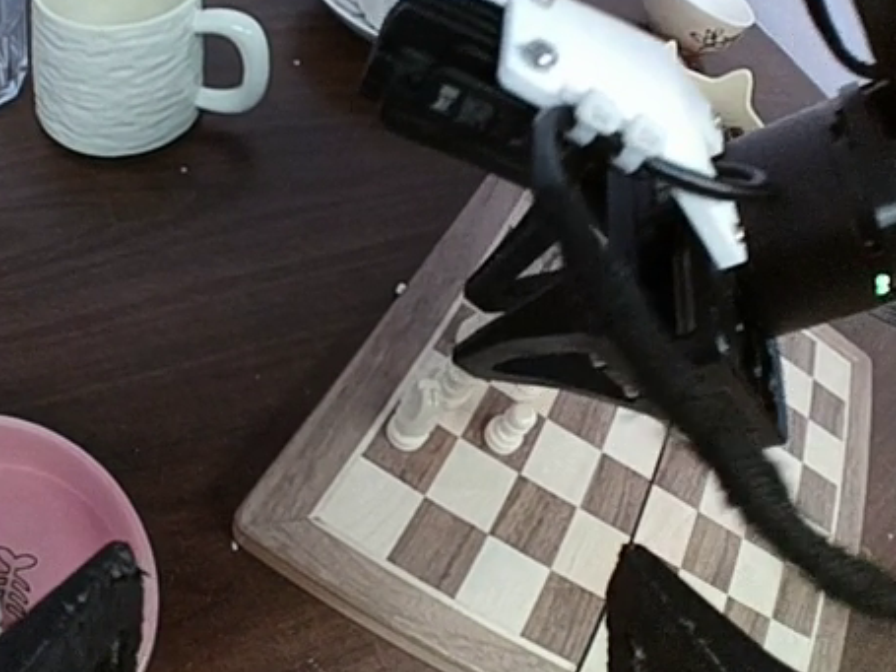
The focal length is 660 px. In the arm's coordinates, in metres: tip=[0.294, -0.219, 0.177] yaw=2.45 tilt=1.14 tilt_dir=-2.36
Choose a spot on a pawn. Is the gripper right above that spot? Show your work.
Pawn: at (512, 424)
Going straight down, the gripper lands at: (283, 658)
Error right in the picture ≈ 0.085 m
Error up in the picture ≈ 0.094 m
Picture right, in the arm's axes = (cos(yaw), sin(yaw)) = (cos(2.45), sin(2.45)) = (-0.770, 0.638)
Picture up, in the arm's axes = (-sin(yaw), cos(yaw)) = (-0.638, -0.770)
Move = error right × picture right + error up × picture up = 0.085 × (-0.770, 0.638) + 0.094 × (-0.638, -0.770) = (-0.125, -0.018) m
New position = tip + move = (0.294, -0.219) + (-0.125, -0.018) = (0.169, -0.237) m
Distance to move = √((-0.125)² + (-0.018)²) = 0.126 m
Lined up (within 0.02 m)? 0.126 ≥ 0.02, so no
